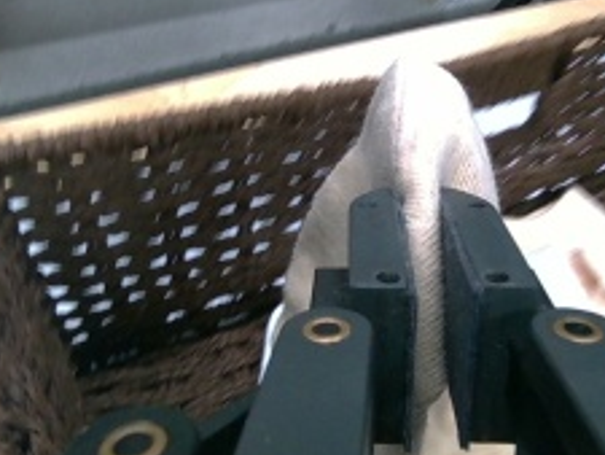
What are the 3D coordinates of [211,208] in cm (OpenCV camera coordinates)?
(-3.3, -0.7, 22.0)

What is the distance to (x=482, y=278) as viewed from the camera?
7.7 cm

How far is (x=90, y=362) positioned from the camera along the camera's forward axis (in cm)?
25.0

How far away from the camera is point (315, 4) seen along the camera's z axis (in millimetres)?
1660

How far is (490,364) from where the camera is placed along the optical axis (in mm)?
77

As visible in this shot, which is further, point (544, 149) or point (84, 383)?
point (544, 149)

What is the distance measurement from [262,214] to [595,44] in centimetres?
16.6

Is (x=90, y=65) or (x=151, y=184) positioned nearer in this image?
(x=151, y=184)

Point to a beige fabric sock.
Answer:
(418, 138)

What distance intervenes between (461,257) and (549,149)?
222 millimetres

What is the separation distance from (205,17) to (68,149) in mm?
1532

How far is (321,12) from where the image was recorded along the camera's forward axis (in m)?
1.632

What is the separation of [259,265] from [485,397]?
0.179m

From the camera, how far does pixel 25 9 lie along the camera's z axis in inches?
63.43

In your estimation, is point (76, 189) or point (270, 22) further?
point (270, 22)

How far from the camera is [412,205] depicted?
9.9 centimetres

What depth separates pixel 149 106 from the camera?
0.395m

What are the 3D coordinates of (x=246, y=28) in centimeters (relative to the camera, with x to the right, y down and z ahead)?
(-14.9, -53.7, 157.2)
